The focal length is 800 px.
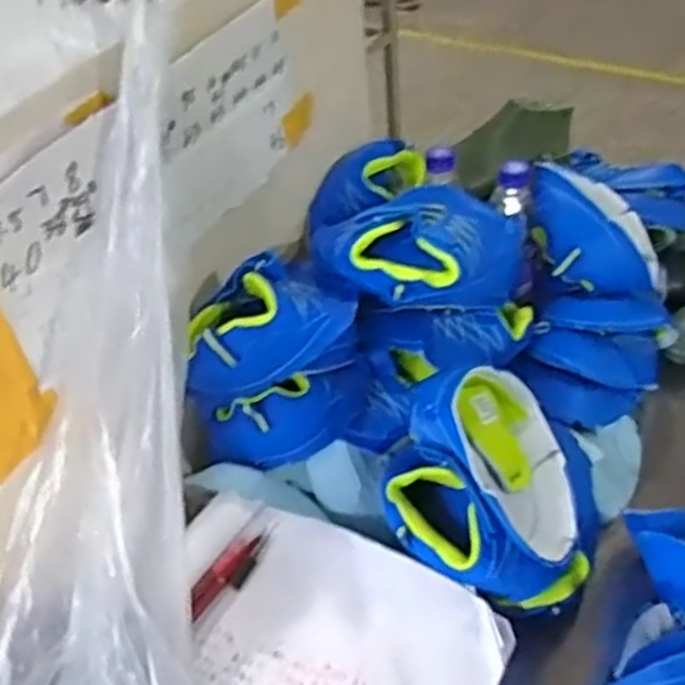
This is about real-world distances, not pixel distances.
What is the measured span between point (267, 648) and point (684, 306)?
637 millimetres

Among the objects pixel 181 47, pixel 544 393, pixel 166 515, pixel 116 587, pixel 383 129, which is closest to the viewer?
pixel 116 587

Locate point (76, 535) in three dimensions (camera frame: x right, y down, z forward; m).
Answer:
(-0.161, 0.119, 0.495)

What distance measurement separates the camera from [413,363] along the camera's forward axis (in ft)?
2.566

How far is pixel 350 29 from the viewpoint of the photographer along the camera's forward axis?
81.3 cm

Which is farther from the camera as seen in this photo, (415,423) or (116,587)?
(415,423)

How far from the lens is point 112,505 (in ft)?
1.607

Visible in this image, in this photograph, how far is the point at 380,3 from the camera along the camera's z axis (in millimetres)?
1518

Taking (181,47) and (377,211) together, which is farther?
(377,211)

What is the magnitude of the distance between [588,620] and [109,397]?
467mm

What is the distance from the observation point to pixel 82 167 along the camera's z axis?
538 mm

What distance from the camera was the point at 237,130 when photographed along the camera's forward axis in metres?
0.682

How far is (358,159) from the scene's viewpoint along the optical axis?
81.3cm

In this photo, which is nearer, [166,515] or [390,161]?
[166,515]

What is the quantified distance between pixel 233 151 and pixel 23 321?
232 millimetres

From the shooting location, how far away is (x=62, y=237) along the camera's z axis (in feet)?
1.820

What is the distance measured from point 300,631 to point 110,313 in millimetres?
276

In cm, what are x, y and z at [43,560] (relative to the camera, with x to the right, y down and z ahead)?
(-18.6, 13.7, 50.7)

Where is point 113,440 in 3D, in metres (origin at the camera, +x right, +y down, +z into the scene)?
(-0.140, 0.062, 0.504)

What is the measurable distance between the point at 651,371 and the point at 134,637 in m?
0.615

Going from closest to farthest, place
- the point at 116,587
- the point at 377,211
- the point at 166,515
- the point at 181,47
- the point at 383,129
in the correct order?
1. the point at 116,587
2. the point at 166,515
3. the point at 181,47
4. the point at 377,211
5. the point at 383,129

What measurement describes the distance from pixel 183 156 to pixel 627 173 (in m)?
0.685

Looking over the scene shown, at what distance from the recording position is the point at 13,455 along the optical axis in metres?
0.559
